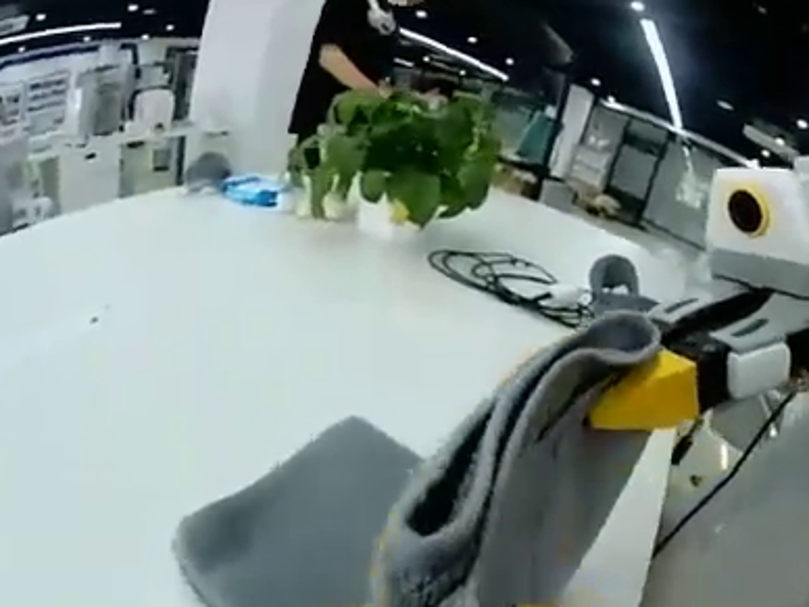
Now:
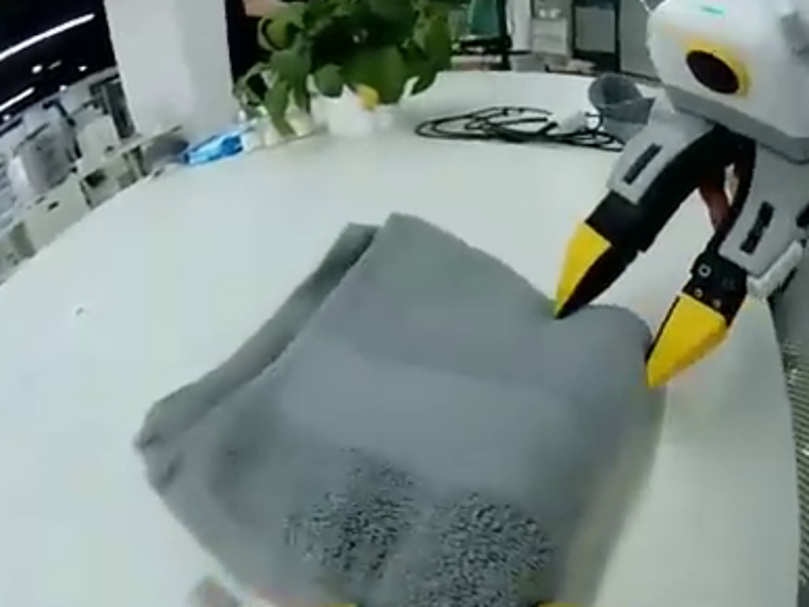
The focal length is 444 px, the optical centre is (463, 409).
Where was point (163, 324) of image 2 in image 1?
[168, 378]
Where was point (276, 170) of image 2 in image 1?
[298, 244]
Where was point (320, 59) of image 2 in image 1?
[372, 161]
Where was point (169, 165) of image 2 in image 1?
[207, 188]
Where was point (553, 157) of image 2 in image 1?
[536, 330]
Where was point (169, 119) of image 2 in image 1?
[222, 120]
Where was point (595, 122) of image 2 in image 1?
[587, 300]
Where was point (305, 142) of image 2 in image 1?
[331, 227]
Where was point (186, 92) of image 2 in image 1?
[249, 98]
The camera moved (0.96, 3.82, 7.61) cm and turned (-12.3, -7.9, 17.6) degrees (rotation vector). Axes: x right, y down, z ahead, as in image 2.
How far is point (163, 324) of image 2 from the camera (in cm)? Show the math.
Same point in image 1: (168, 378)
Lens distortion: too large to triangulate
Estimated depth ≈ 27.9 cm
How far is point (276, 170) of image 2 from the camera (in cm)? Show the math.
Same point in image 1: (298, 244)
Lens distortion: too large to triangulate
Estimated depth ≈ 52.7 cm
